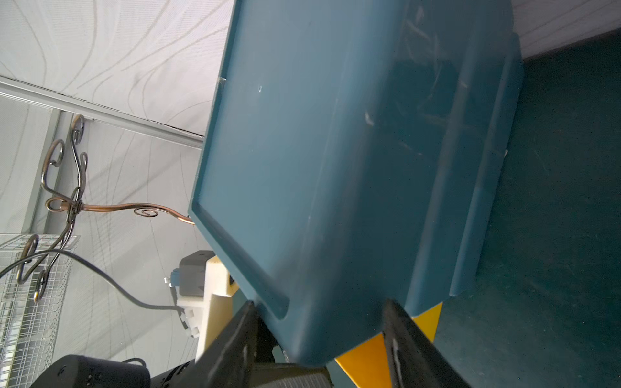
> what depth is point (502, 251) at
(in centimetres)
Looks like 21.2 cm.
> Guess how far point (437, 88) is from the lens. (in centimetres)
I'd say 10.0 cm.
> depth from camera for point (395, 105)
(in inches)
Somewhere near 3.3 in.
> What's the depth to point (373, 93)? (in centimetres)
Looks like 7.7 cm.
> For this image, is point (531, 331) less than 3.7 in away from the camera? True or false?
False.
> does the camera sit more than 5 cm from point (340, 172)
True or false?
True.
